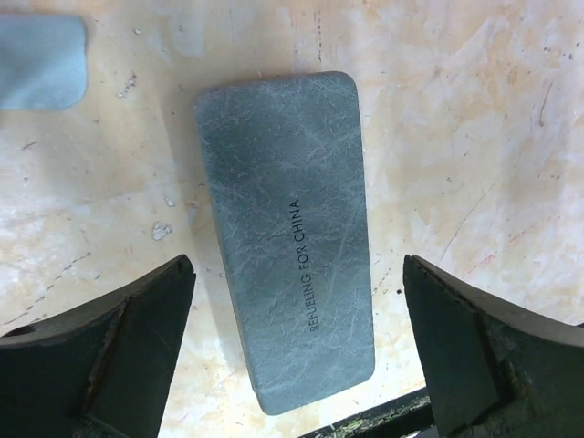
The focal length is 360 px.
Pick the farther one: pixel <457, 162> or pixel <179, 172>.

pixel <457, 162>

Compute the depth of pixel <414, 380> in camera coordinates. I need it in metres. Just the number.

0.257

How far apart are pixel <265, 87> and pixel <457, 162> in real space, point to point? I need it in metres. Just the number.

0.134

